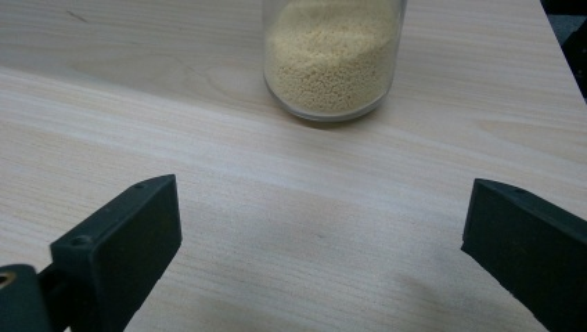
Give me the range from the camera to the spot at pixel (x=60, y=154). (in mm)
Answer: Looking through the camera, the spot at pixel (x=60, y=154) is about 202 mm away.
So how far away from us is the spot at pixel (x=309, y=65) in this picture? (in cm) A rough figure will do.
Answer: The depth of the spot at pixel (x=309, y=65) is 18 cm.
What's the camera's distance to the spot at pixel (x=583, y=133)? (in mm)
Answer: The range from the camera to the spot at pixel (x=583, y=133) is 207 mm.
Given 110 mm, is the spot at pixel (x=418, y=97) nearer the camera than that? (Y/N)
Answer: N
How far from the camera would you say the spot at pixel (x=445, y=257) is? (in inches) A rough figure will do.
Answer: The camera is separated from the spot at pixel (x=445, y=257) by 6 in.
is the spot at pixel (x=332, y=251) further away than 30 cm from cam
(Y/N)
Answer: N
